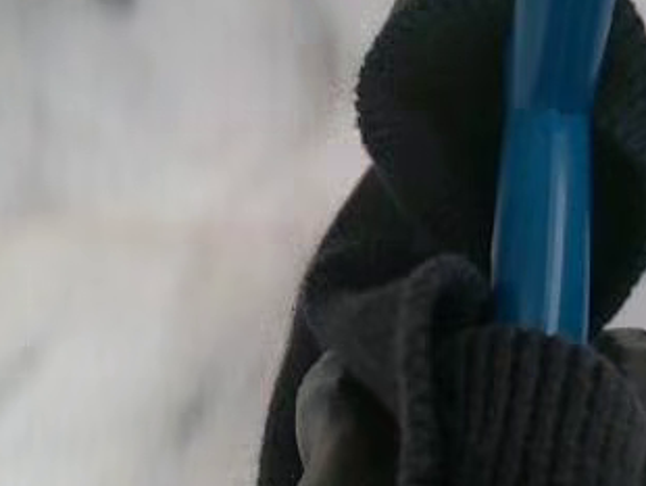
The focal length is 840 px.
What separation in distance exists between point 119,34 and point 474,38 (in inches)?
32.34

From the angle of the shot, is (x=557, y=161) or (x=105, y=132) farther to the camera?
(x=105, y=132)

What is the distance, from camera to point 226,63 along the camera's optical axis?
82.8 centimetres

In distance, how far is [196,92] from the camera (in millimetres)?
825

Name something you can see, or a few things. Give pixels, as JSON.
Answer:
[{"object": "blue hanger", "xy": [553, 157]}]

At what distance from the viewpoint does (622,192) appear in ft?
0.276

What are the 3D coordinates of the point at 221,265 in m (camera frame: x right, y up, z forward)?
(-0.087, -0.022, 0.751)

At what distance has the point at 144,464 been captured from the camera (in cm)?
69.2

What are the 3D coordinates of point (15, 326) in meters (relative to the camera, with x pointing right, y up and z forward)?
(-0.275, -0.078, 0.785)

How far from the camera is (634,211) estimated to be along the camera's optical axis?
3.35 inches

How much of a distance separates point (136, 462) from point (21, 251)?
0.244 meters

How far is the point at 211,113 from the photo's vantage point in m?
0.815

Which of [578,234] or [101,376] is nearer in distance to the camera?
[578,234]

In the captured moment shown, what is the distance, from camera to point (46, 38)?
0.883 metres

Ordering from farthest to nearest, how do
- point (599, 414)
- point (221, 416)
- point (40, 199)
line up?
point (40, 199)
point (221, 416)
point (599, 414)

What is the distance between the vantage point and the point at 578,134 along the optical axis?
0.082 m

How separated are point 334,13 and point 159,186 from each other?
0.753ft

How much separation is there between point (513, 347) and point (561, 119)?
0.098 ft
